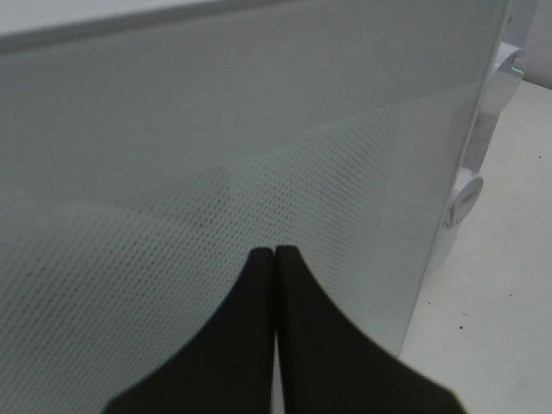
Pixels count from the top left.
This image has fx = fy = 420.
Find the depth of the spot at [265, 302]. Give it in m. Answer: About 0.089 meters.
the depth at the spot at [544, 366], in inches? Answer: About 11.6 inches.
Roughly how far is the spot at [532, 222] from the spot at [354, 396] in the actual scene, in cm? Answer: About 41.6 centimeters.
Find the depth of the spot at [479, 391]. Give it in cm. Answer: About 28.8 centimeters.
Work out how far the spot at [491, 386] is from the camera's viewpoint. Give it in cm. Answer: About 28.9 centimeters.
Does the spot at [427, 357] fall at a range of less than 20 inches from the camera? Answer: Yep.
